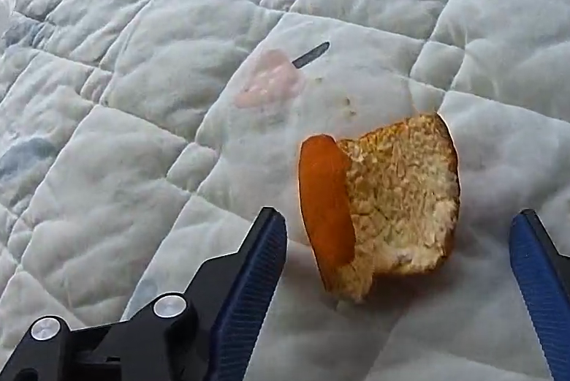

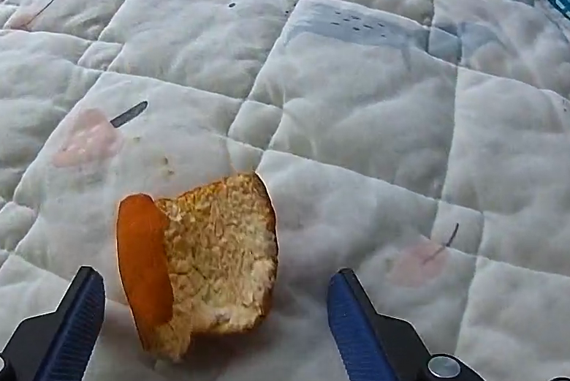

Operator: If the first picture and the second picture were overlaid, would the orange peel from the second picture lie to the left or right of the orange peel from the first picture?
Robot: Left.
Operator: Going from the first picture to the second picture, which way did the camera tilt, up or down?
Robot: Up.
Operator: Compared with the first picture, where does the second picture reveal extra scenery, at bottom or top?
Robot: Top.
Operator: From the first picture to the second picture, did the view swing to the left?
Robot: No.
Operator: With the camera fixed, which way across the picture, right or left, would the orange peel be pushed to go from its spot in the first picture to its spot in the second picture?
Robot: Left.
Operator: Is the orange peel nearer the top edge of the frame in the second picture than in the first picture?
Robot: No.
